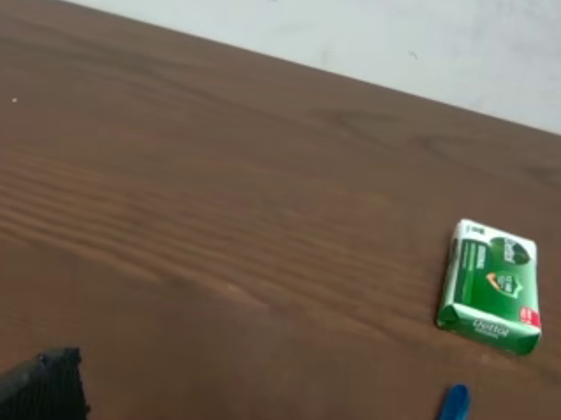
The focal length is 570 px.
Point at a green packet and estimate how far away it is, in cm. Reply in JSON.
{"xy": [488, 304], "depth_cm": 33.1}
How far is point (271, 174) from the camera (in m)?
0.434
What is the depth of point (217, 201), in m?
0.392
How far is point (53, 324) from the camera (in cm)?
28.2
